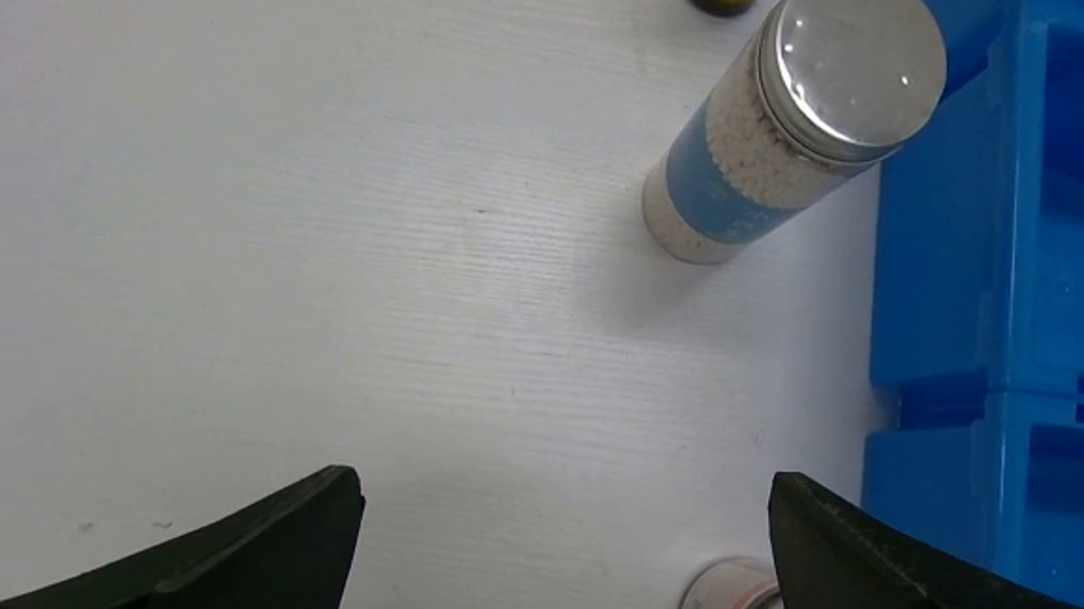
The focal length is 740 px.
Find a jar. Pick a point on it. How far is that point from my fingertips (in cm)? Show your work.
Where the fingertips would meet: at (560, 486), depth: about 14.9 cm
Jar: at (840, 76), depth: about 21.7 cm
Ahead = object depth - fingertip depth = 21.7 - 14.9 = 6.8 cm
Right of the fingertips: about 8.1 cm
Down from the fingertips: about -11.4 cm
Distance = sqrt(ahead^2 + right^2 + down^2) = sqrt(6.8^2 + 8.1^2 + (-11.4)^2) = 15.6 cm
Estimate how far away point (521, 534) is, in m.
0.342
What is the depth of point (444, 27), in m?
0.347
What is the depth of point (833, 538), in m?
0.110
